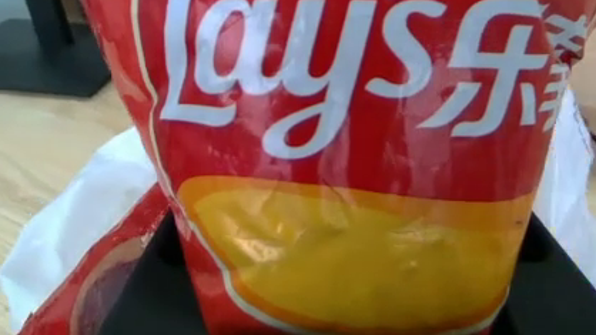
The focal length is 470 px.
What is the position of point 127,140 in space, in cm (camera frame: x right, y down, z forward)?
(-9.6, -1.5, 26.4)

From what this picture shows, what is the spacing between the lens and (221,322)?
2.70 inches

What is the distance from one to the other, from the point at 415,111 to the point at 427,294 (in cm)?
2.6

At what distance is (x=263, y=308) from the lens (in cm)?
6.5

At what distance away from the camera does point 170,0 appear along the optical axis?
0.178ft

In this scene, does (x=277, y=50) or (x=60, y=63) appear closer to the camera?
(x=277, y=50)

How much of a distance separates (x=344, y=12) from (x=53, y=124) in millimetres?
471

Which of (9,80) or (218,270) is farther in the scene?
(9,80)

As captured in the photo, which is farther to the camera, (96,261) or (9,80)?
(9,80)

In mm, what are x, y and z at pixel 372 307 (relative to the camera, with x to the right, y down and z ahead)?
(10, 19, 65)

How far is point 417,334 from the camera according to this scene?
6.8cm

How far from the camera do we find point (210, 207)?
62 mm

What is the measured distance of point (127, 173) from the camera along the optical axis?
0.832 ft

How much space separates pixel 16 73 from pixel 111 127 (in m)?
0.168

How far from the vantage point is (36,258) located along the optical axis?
0.662 ft

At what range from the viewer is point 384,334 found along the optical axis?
0.222 feet

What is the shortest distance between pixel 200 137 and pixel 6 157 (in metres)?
0.429
